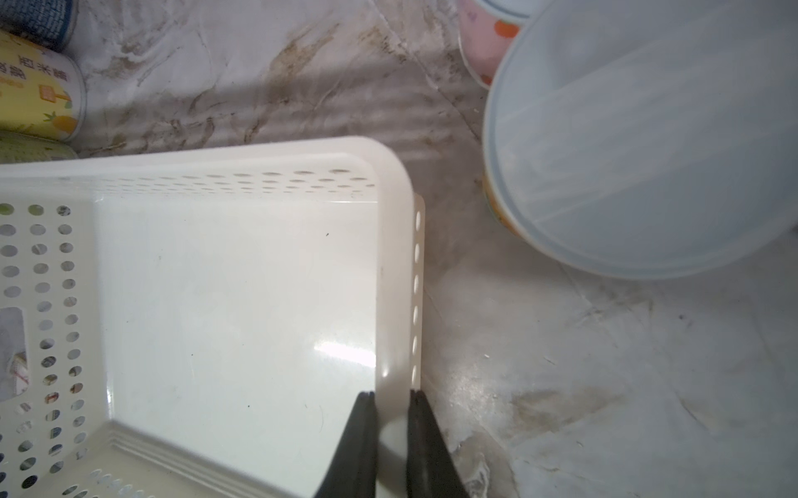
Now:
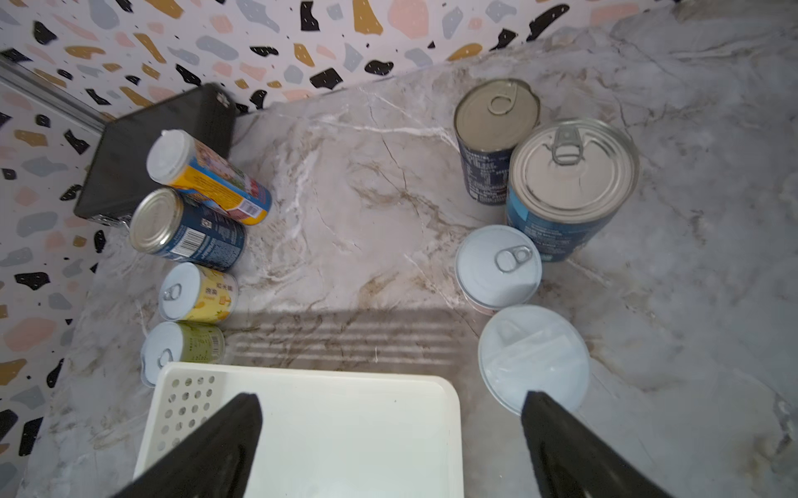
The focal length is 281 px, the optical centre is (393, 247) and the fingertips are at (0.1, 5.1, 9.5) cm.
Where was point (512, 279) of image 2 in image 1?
out of view
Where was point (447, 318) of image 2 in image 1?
[426, 109]
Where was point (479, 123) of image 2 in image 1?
out of view
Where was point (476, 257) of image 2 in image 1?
out of view
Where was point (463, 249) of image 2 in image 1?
out of view
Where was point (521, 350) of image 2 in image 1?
[606, 87]
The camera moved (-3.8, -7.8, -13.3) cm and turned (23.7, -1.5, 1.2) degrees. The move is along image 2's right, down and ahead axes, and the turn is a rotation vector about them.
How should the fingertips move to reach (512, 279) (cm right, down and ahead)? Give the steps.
In image 1: out of view, so can't triangulate
Depth ~ 25.0 cm
Right of the camera = (x - centre x) * depth / focal length = (512 - 393) * 25.0 / 281 = 10.6 cm
Down from the camera = (y - centre y) * depth / focal length = (279 - 247) * 25.0 / 281 = 2.8 cm
From the fingertips = (right, down, depth) - fingertips = (10.6, 2.8, 25.0) - (0.1, 5.1, 9.5) = (10.5, -2.3, 15.5) cm
Would the fingertips close on that exact spot? no
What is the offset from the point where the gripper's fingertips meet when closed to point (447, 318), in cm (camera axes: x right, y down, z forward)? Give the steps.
In image 1: (426, 109)
Lens distortion: small, but non-square pixels can throw off triangulation
Depth ~ 31.6 cm
Right of the camera ~ 6.2 cm
Down from the camera ~ 7.5 cm
From the fingertips = (right, down, depth) - fingertips = (6.2, 7.5, 31.6) - (0.1, 5.1, 9.5) = (6.1, 2.4, 22.1) cm
Would the fingertips close on that exact spot? no
